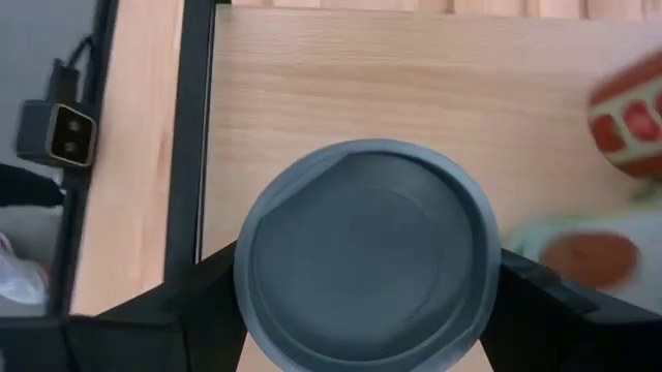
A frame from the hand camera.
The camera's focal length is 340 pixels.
Along the camera's viewing axis, the surface at [313, 159] is 8.1 centimeters out.
Along the camera's viewing axis, the surface at [372, 251] is 8.9 centimeters out.
Along the camera's viewing axis, the surface at [322, 333] is 8.9 centimeters out.
Along the camera's viewing axis, the surface at [389, 76] is 16.9 centimeters out.
Along the camera's viewing axis, the surface at [631, 127] is 15.7 centimeters out.
Along the camera's viewing axis, the surface at [88, 305] is 27.8 centimeters out.
